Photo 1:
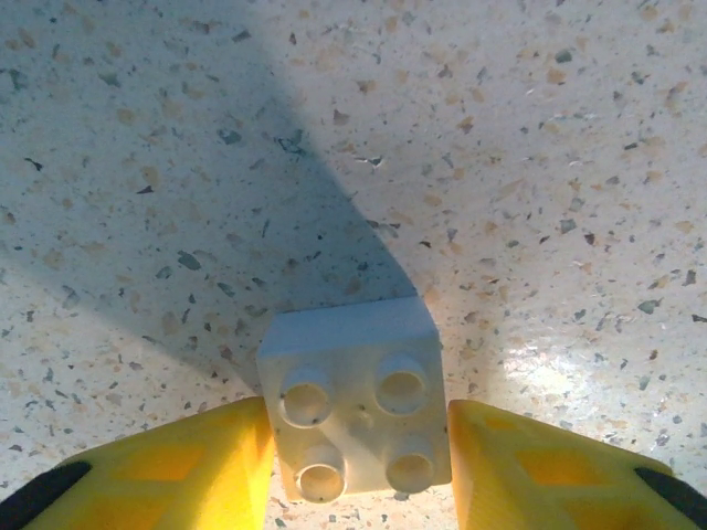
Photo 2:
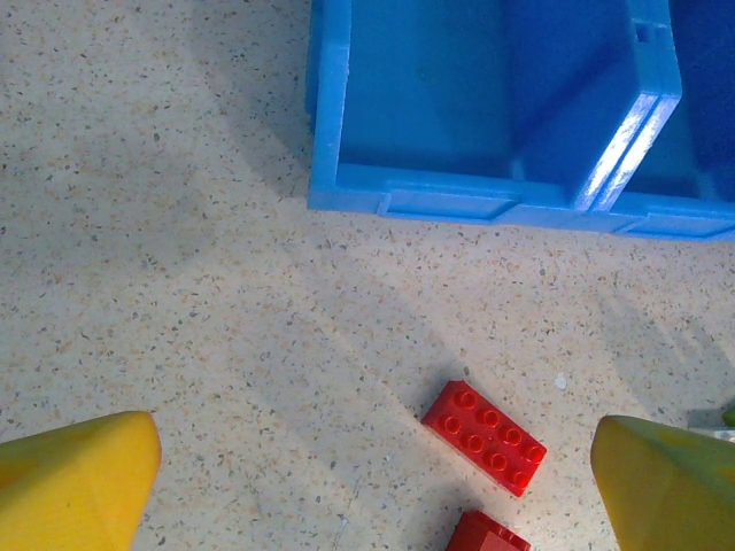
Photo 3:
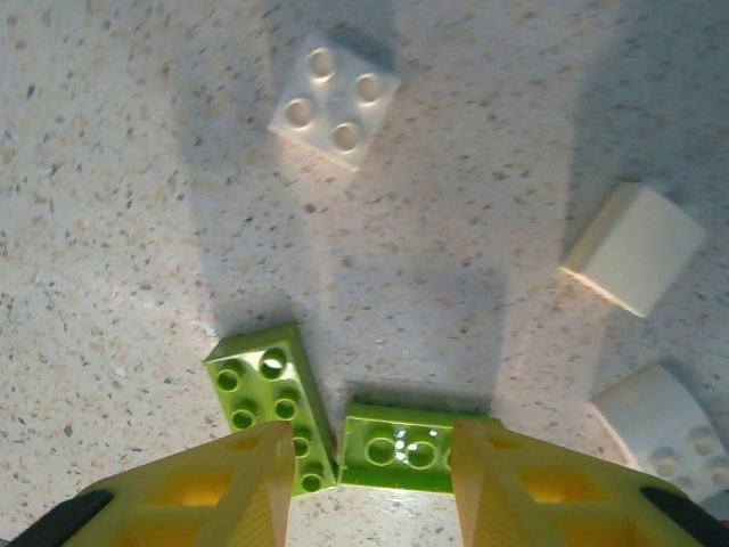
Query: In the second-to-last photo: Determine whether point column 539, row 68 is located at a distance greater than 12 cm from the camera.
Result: Yes.
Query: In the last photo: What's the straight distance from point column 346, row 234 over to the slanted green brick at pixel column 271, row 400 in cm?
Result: 6.7
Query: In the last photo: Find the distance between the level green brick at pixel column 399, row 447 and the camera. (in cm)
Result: 17.6
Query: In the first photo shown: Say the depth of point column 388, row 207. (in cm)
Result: 8.5
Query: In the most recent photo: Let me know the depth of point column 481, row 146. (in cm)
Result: 16.2
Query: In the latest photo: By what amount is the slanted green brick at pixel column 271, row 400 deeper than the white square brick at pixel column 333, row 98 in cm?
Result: 2.4
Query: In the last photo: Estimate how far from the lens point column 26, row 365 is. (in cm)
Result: 17.6
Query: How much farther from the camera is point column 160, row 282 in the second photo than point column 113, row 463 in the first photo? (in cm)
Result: 18.5
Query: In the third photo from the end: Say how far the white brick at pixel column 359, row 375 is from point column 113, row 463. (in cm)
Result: 4.0
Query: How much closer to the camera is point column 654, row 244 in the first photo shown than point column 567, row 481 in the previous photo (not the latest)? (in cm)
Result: 18.0
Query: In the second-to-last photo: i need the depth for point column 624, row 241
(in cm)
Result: 31.2
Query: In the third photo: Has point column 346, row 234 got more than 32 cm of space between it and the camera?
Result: No.
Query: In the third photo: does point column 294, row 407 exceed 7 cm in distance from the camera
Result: Yes.
